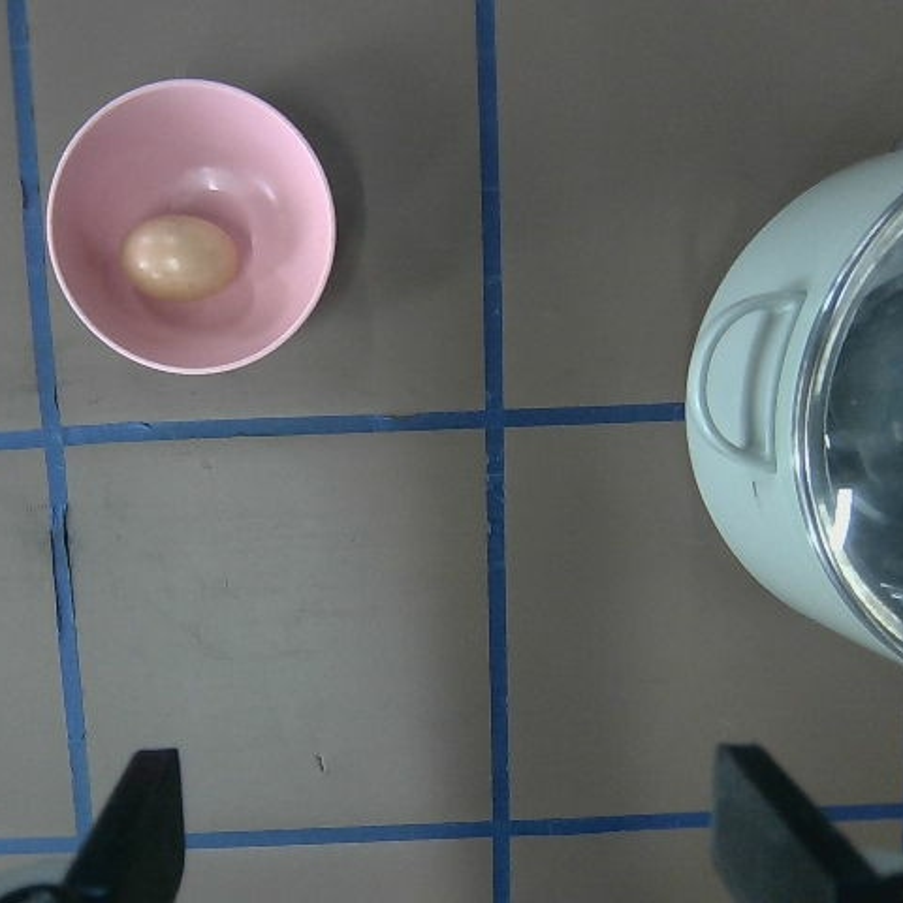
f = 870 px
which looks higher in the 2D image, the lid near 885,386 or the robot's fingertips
The lid near 885,386.

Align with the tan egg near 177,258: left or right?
Left.

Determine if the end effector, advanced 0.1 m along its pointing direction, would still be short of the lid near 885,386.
Yes.

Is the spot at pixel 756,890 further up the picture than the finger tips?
No.

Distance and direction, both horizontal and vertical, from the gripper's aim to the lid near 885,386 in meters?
Right 0.240 m; up 0.062 m.

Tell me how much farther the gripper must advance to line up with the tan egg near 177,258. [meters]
0.280 m.

